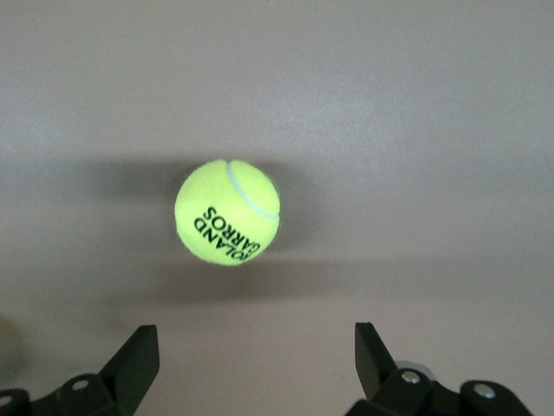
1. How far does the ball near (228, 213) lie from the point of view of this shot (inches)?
approximately 7.9 in
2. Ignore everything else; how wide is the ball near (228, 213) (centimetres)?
approximately 6.7 cm
